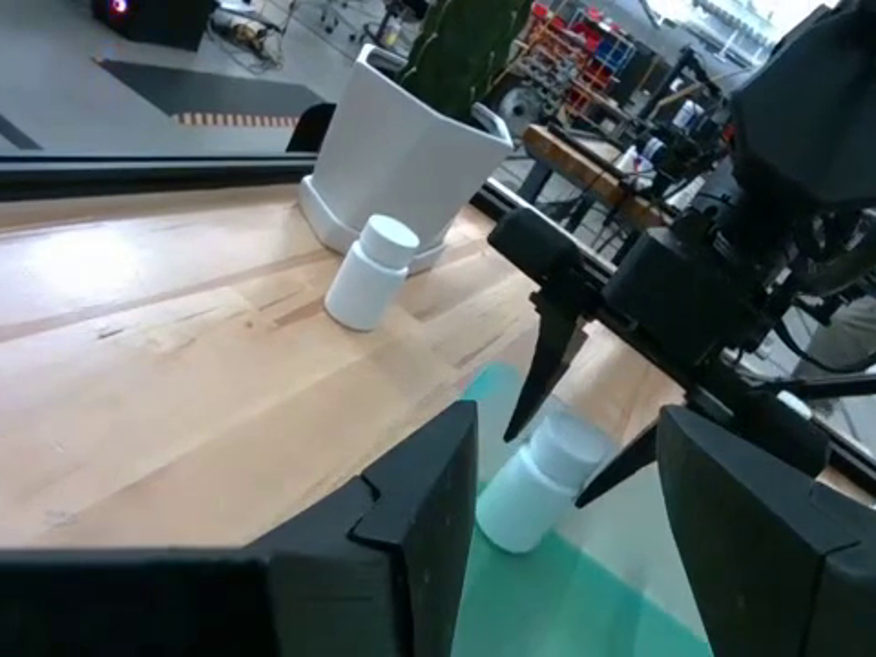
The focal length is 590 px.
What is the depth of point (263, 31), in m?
3.876
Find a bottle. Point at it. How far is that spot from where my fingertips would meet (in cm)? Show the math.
Where the fingertips would meet: at (577, 436), depth ≈ 11.0 cm
Bottle: at (375, 267), depth ≈ 38.4 cm
Ahead = object depth - fingertip depth = 38.4 - 11.0 = 27.4 cm
Right of the fingertips ≈ -10.6 cm
Down from the fingertips ≈ -6.2 cm
Total distance = √(ahead² + right² + down²) = √(27.4² + (-10.6)² + (-6.2)²) = 30.0 cm
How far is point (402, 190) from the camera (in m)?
0.451
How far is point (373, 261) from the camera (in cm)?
38.3
